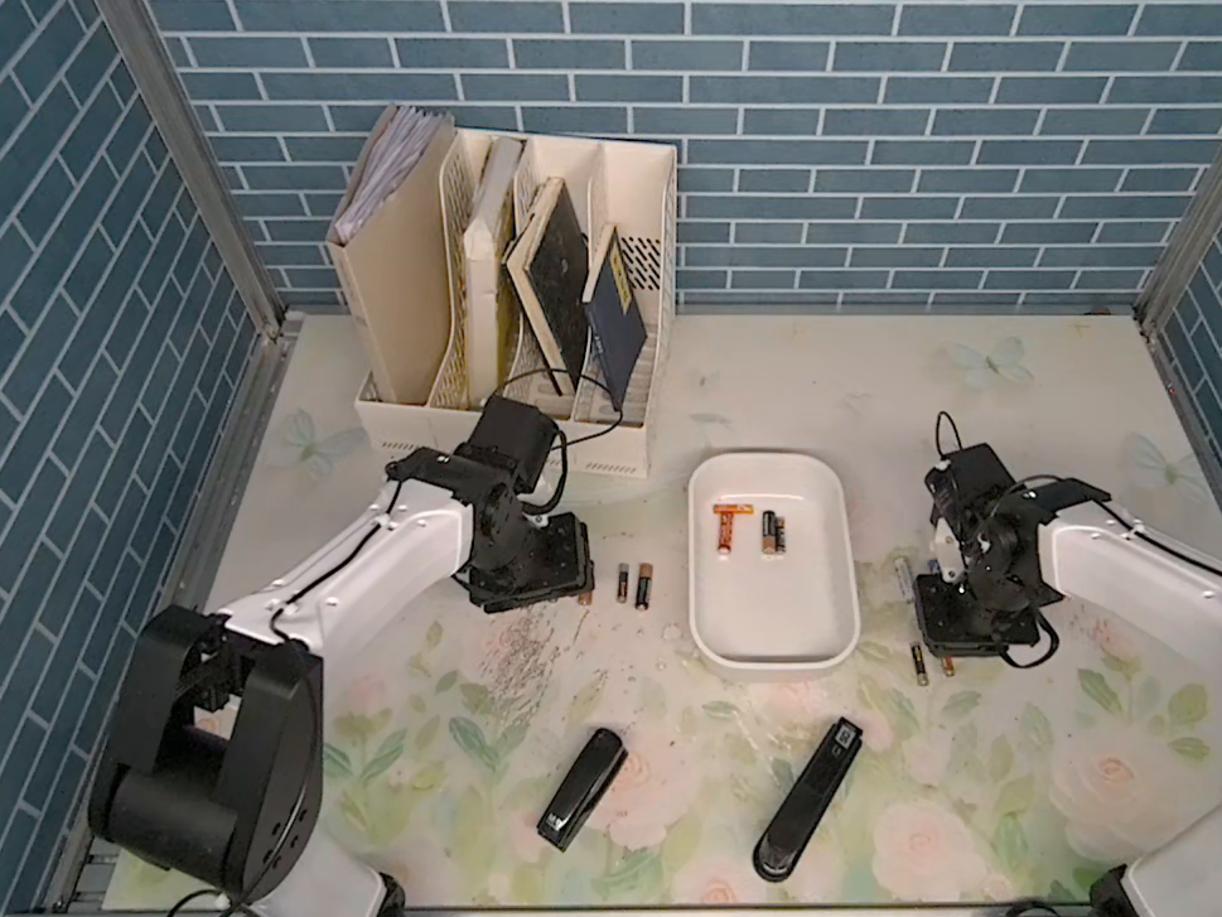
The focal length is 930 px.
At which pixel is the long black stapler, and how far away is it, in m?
(791, 823), 0.788 m
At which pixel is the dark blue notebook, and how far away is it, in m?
(611, 322), 1.035 m
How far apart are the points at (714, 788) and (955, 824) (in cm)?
21.7
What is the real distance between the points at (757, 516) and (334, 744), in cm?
48.1
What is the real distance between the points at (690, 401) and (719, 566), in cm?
22.6
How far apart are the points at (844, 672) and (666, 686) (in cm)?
17.7
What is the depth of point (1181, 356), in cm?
123.9
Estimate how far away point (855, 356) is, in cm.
119.8
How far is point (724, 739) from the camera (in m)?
0.881
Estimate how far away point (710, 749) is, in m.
0.871
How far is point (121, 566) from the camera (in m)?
0.945
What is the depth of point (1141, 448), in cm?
110.8
